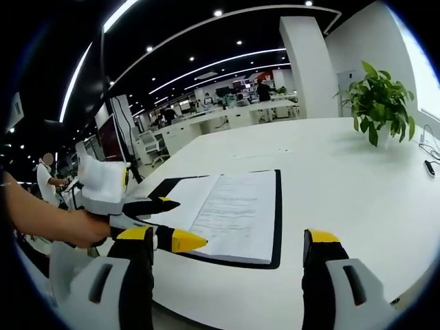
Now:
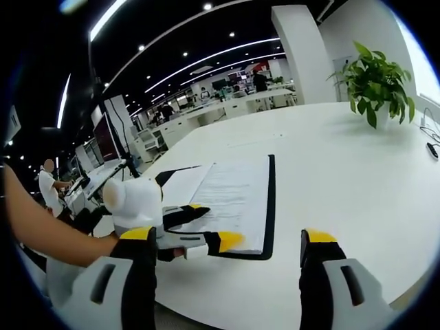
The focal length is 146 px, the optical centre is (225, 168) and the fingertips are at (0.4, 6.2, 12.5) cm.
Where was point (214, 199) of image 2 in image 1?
[224, 211]
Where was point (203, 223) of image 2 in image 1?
[213, 234]
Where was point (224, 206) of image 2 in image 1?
[234, 218]
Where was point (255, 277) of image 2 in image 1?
[262, 285]
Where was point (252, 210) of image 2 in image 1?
[261, 223]
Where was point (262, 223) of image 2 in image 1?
[271, 235]
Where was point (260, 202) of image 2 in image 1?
[268, 215]
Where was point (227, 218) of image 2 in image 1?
[238, 230]
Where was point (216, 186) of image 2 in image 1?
[226, 198]
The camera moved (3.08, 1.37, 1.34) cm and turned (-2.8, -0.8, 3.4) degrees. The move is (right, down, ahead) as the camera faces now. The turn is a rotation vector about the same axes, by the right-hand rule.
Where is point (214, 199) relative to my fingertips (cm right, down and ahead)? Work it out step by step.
Same point in image 1: (224, 211)
Lens distortion: small
Corrected for the turn = (224, 211) rotated by (2.8, 0.8, -3.4) degrees = (228, 203)
Shift in x = 228 − 214 = 14 px
Pixels from centre = 228 − 225 = 3 px
Depth = (focal length × move right − pixels from centre × move ahead) ÷ shift = (146 × 3.08 − 3 × 1.34) ÷ 14 = (449.68 − 4.02) ÷ 14 = 445.66 ÷ 14 = 31.8 cm
Right of the camera ≈ -2.4 cm
Down from the camera ≈ 7.0 cm
Offset = (right, down, depth) − fingertips = (-2.4, 7.0, 31.8) − (0.4, 6.2, 12.5) = (-2.8, 0.8, 19.3) cm
Between the fingers? no
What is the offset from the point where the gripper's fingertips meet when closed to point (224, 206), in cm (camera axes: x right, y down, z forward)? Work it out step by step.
Same point in image 1: (234, 218)
Lens distortion: small
Corrected for the turn = (234, 218) rotated by (2.8, 0.8, -3.4) degrees = (239, 210)
Shift in x = 239 − 224 = 15 px
Pixels from centre = 239 − 225 = 14 px
Depth = (focal length × move right − pixels from centre × move ahead) ÷ shift = (146 × 3.08 − 14 × 1.34) ÷ 15 = (449.68 − 18.76) ÷ 15 = 430.92 ÷ 15 = 28.7 cm
Right of the camera ≈ -0.2 cm
Down from the camera ≈ 7.7 cm
Offset = (right, down, depth) − fingertips = (-0.2, 7.7, 28.7) − (0.4, 6.2, 12.5) = (-0.6, 1.5, 16.2) cm
Between the fingers? no
